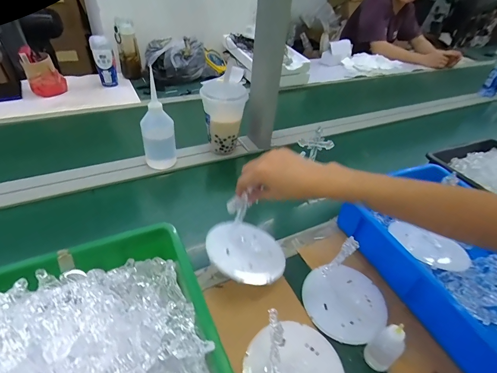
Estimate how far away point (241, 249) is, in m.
0.459
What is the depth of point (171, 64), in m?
1.085
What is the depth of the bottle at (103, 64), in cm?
103.1
